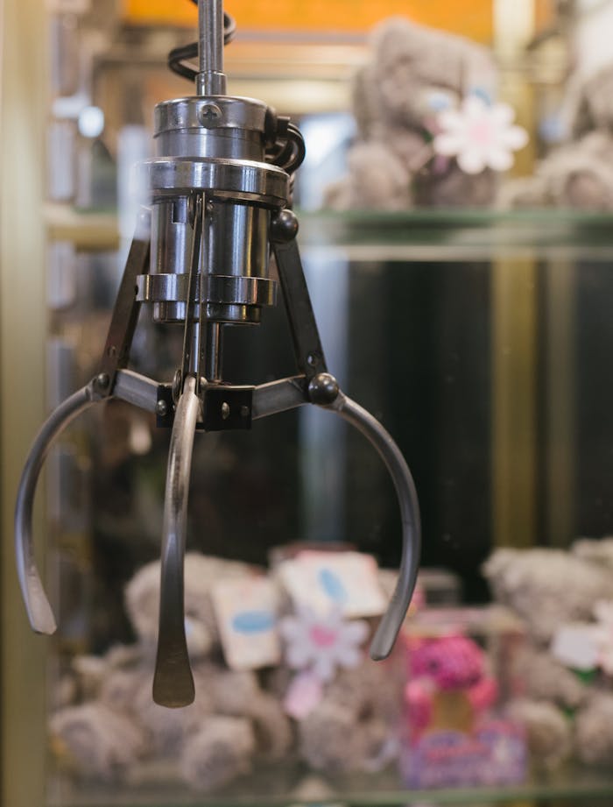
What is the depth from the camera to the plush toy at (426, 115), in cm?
84.5
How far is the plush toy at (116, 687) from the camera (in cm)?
78.8
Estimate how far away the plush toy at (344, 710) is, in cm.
79.4
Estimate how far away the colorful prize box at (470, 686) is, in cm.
79.3
